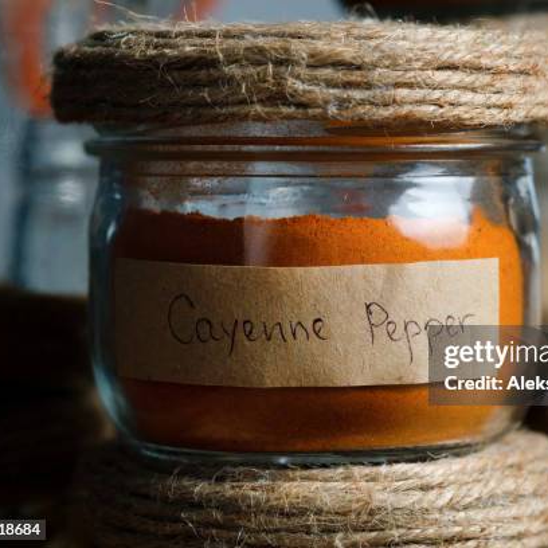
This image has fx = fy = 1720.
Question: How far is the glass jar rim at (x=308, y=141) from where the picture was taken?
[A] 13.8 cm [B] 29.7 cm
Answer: B

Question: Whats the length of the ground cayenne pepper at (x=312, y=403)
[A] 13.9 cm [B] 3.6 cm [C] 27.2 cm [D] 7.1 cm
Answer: D

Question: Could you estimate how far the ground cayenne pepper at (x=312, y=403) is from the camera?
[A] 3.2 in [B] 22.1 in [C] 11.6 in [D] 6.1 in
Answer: C

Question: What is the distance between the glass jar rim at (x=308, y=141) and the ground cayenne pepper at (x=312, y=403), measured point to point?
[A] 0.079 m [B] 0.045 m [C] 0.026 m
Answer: B

